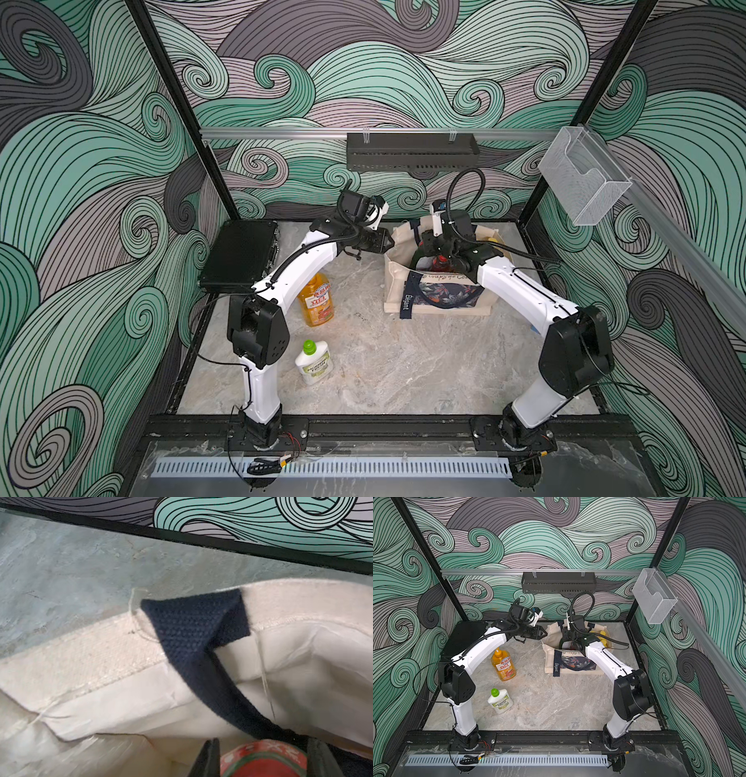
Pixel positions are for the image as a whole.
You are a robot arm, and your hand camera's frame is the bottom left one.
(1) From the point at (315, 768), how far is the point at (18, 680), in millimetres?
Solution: 116 mm
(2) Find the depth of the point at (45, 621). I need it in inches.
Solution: 17.5 in
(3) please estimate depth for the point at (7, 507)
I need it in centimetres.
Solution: 57.4 cm
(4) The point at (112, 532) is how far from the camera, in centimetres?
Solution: 49.9 cm
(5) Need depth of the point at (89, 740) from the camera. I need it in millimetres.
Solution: 183 mm
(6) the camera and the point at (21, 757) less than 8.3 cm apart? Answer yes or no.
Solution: no
